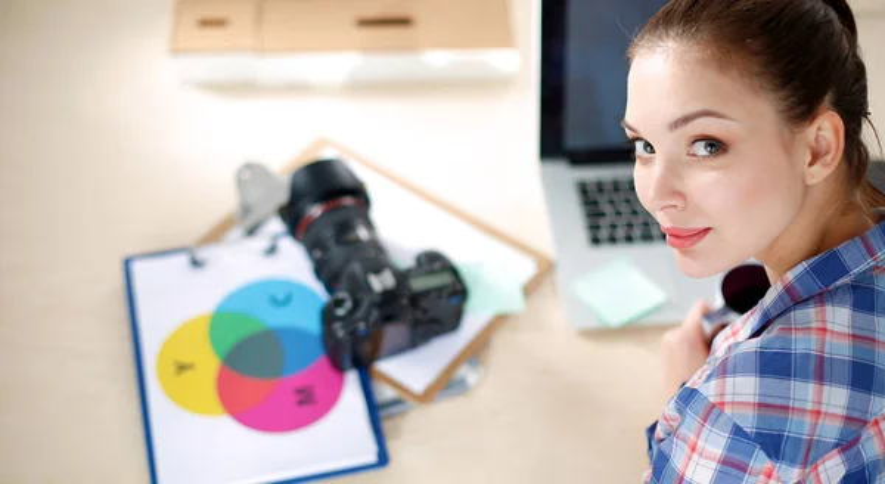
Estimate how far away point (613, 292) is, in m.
0.989
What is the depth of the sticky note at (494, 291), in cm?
100.3
